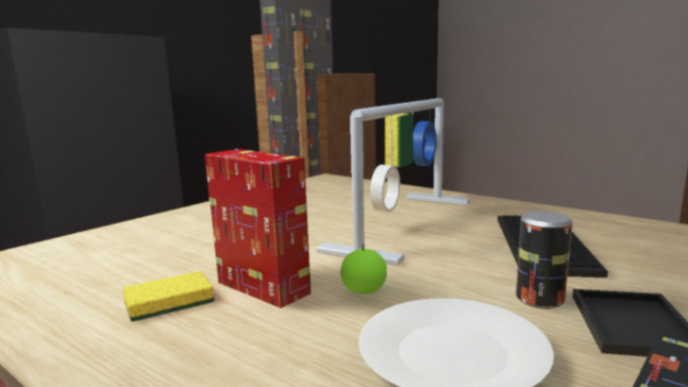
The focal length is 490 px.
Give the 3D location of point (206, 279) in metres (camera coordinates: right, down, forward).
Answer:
(-0.200, 0.126, 0.718)

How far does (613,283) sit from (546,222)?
20.0cm

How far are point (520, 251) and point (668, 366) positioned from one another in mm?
272

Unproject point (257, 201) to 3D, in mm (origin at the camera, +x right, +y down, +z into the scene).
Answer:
(-116, 11, 659)

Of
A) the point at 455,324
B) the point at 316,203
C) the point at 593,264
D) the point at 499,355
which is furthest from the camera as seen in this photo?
the point at 316,203

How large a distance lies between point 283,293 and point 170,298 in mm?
152

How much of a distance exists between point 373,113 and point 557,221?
1.171 ft

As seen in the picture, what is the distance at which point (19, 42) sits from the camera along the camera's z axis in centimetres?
168.5

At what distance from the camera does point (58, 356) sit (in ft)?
1.89

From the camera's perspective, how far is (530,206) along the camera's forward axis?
115.2 cm

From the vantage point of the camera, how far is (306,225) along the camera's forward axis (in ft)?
2.25

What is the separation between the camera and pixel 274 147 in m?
2.15

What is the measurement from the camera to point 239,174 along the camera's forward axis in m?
0.67

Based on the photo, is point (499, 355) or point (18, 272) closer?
point (499, 355)

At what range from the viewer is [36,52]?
172.6cm

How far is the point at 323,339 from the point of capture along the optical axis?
0.59 m

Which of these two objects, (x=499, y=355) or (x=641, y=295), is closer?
(x=499, y=355)

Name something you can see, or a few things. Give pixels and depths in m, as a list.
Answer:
- box (260, 224): 0.663 m
- sponge (399, 140): 0.976 m
- can (544, 259): 0.621 m
